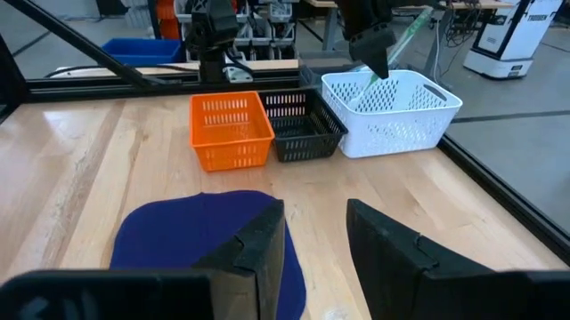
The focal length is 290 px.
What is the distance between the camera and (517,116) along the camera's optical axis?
2.47m

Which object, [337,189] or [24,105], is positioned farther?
[24,105]

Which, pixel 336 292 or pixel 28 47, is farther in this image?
pixel 28 47

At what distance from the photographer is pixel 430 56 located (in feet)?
9.25

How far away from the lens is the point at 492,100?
2.70m

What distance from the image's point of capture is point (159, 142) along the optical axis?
0.46 meters

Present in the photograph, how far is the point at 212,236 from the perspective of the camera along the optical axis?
32.3cm

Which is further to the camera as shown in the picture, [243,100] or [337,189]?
[243,100]

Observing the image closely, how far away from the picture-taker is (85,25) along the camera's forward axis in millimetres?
3439

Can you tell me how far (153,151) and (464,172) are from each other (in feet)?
1.57

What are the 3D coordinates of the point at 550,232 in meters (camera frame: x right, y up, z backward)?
(0.307, -0.083, -0.331)

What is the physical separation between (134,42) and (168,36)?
0.38 metres

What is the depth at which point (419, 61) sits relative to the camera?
10.839 ft

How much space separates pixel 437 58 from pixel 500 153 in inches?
48.83

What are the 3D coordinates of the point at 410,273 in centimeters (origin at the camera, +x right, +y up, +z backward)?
(2.6, -2.4, -6.1)

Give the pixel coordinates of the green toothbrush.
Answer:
(411,26)

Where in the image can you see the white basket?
[391,112]

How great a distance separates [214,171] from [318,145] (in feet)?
0.51

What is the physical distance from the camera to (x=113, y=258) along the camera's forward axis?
0.971 ft
